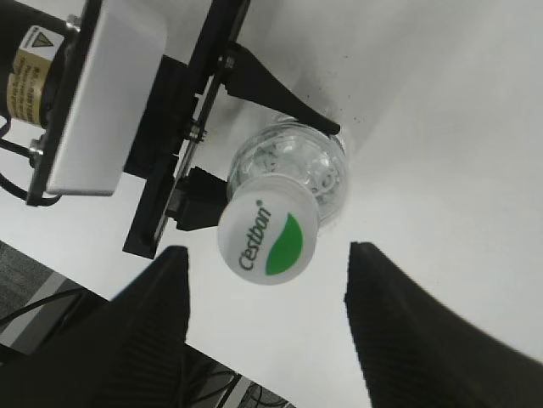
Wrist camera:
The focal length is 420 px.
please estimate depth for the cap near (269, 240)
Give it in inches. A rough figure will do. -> Around 5 in
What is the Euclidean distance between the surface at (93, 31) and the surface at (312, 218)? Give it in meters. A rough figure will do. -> Around 0.09 m
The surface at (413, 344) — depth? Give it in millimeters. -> Around 73 mm
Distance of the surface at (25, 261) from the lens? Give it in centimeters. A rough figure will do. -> Around 122 cm
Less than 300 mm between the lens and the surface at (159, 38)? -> Yes
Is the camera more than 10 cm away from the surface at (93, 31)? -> Yes
